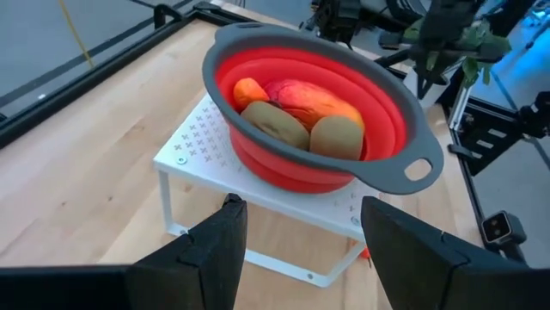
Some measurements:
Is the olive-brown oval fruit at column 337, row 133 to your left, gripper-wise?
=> No
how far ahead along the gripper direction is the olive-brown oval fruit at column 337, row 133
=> 13.0 cm
